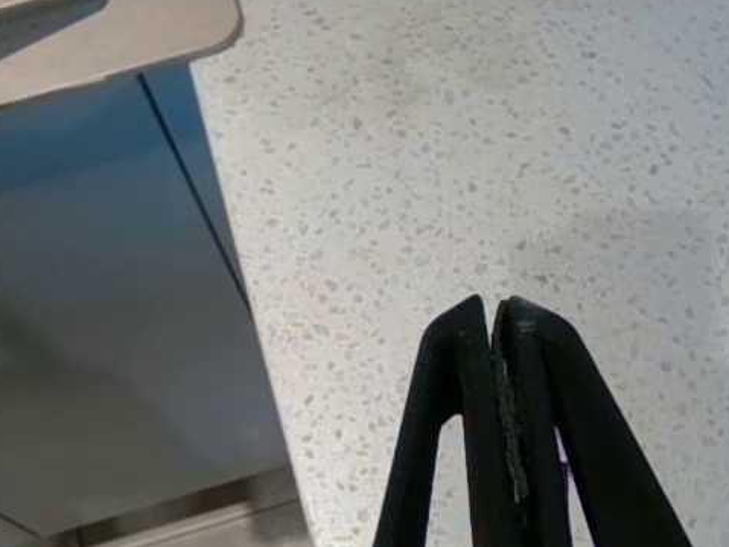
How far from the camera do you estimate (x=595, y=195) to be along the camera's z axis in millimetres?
349

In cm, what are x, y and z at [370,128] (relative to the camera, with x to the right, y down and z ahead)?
(0.2, -5.3, 37.1)

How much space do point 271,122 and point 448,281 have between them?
95 mm

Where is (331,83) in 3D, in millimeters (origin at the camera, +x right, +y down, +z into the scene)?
(-13, -72, 383)

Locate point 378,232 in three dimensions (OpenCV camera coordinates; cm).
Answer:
(0.5, -1.4, 35.2)

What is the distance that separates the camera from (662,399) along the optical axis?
12.32 inches

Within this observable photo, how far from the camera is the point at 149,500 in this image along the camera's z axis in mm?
1019

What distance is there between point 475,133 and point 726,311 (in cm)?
11.1

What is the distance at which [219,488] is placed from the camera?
1.137 m

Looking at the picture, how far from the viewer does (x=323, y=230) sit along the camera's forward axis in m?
0.355

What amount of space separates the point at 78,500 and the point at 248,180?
69.3cm

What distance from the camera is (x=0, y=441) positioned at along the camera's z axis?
0.792 meters

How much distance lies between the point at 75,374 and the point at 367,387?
0.451m

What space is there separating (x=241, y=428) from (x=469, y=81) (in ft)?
1.946

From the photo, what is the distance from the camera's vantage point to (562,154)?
0.358 meters

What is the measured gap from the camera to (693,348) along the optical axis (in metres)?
0.320

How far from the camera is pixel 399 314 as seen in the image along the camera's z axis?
0.338 m
